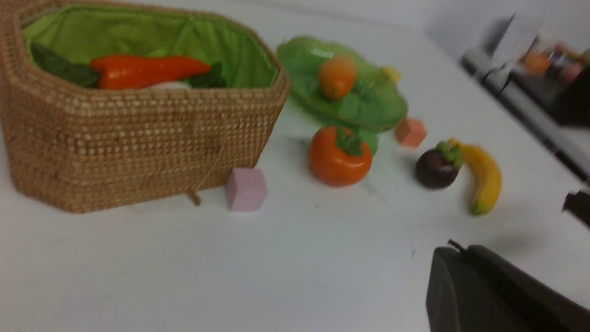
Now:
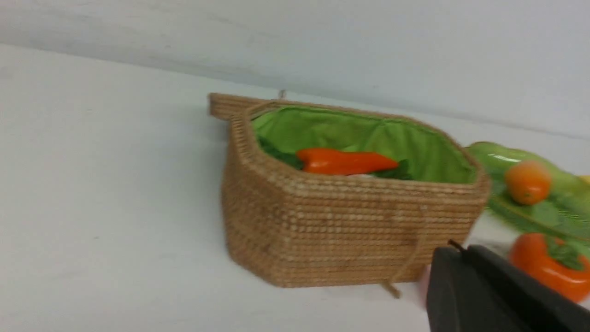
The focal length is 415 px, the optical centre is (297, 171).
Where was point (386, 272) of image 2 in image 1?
[193, 181]
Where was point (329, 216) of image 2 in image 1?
[122, 135]
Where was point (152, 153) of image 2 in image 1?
out of view
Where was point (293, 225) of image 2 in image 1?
[81, 148]
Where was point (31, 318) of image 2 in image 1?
out of view
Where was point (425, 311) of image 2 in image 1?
[230, 213]
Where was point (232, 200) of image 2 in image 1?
[10, 129]
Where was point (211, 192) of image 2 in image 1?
out of view
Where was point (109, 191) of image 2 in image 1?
out of view
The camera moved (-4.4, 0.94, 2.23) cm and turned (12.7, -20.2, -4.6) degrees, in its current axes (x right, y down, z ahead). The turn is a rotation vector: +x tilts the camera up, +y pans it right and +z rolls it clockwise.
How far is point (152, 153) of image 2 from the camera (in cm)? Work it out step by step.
Same point in image 1: out of view, so can't triangulate
Estimated depth ≈ 52.6 cm
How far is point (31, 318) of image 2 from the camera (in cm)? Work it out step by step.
Same point in image 1: out of view, so can't triangulate
Estimated depth ≈ 31.0 cm
